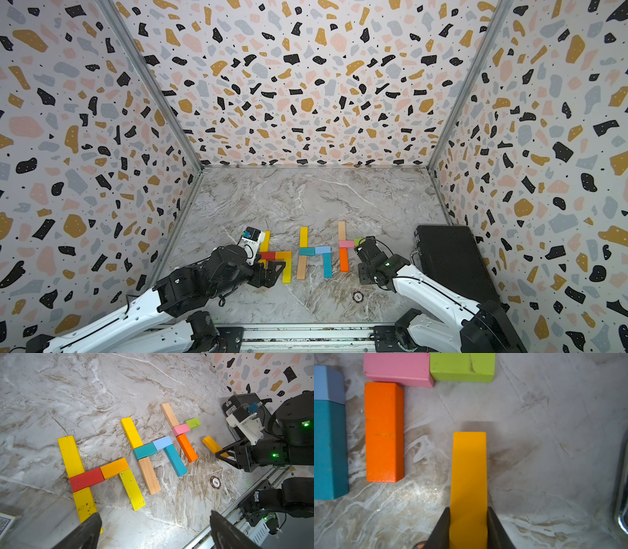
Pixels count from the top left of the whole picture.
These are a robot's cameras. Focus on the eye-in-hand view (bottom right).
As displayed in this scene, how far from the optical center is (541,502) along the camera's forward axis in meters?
0.126

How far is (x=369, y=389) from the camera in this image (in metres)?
0.102

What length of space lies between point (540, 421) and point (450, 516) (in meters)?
0.125

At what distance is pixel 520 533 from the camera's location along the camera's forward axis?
128 mm

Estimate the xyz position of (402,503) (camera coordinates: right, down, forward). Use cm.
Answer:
(-7.5, 5.6, 12.4)

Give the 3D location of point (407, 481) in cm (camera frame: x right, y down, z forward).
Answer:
(-6.8, 3.2, 12.3)

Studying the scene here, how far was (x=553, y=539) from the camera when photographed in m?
0.129

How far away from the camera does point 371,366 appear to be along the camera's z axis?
10.1 cm

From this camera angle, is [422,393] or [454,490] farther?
[422,393]

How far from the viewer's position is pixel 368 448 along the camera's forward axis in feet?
0.346

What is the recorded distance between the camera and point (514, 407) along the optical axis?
0.389 ft

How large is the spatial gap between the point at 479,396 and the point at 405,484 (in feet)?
0.397

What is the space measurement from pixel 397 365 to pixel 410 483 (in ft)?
0.359

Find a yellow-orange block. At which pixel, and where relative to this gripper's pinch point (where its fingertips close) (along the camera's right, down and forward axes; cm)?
[469,468], offset (0.0, -3.7, -0.4)

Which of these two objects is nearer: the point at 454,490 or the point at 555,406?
the point at 454,490

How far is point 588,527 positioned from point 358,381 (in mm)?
297

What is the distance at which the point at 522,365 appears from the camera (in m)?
0.116
